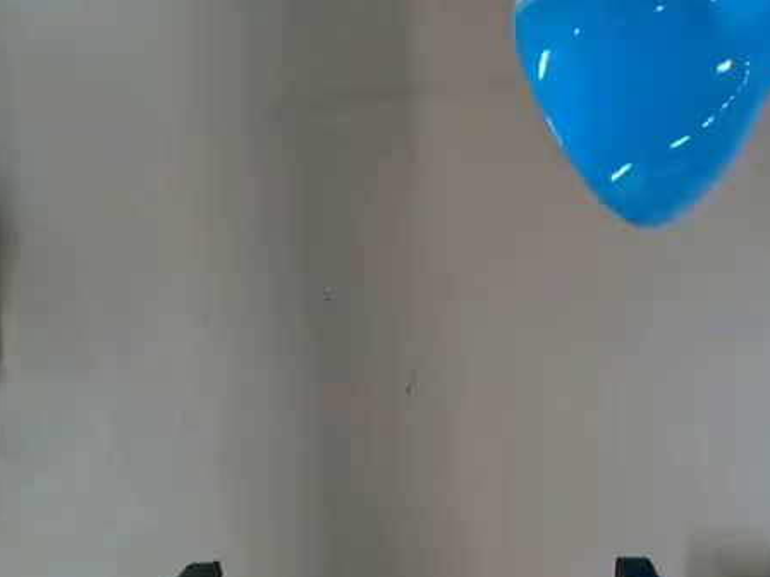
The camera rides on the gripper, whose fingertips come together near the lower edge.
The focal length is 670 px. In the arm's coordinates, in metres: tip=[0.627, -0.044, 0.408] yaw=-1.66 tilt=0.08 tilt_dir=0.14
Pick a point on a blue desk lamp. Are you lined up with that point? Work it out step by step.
Blue desk lamp: pixel (653, 57)
Where the gripper would land: (463, 378)
Offset right in the image ≈ 0.075 m
Offset up in the image ≈ 0.146 m
Image right, in the arm's axes = (cos(yaw), sin(yaw)) = (cos(-1.66), sin(-1.66)) = (-0.089, -0.996)
Image up, in the arm's axes = (-sin(yaw), cos(yaw)) = (0.996, -0.089)
Move = offset right × image right + offset up × image up = 0.075 × (-0.089, -0.996) + 0.146 × (0.996, -0.089) = (0.139, -0.088) m
Goal = tip + move = (0.627, -0.044) + (0.139, -0.088) = (0.766, -0.132) m
Distance to move = √(0.139² + (-0.088)²) = 0.165 m
Lined up (within 0.02 m)? 0.165 ≥ 0.02, so no
